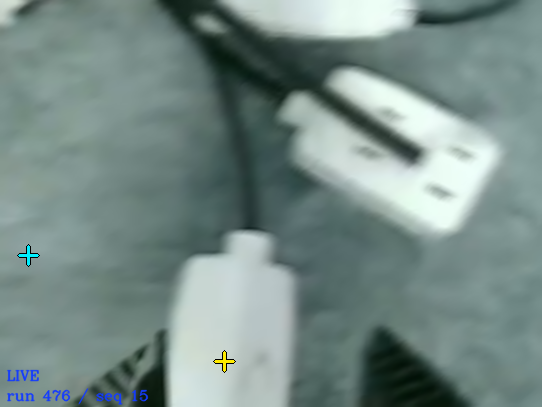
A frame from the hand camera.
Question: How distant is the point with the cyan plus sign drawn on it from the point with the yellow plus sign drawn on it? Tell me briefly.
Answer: About 64 millimetres, straight-line.

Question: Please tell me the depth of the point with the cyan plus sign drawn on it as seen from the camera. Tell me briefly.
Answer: Roughly 175 millimetres from the viewpoint.

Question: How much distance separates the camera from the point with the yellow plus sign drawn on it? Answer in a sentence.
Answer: It's about 158 millimetres away.

